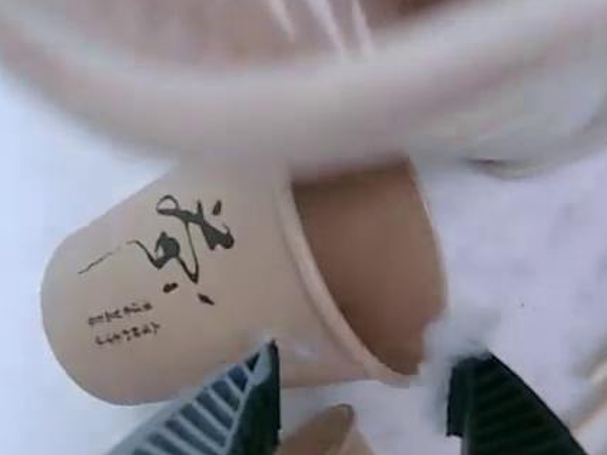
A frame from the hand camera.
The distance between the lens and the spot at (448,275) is 178 mm.
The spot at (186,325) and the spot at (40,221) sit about 115 mm from each other.
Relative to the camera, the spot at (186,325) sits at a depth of 136 mm.
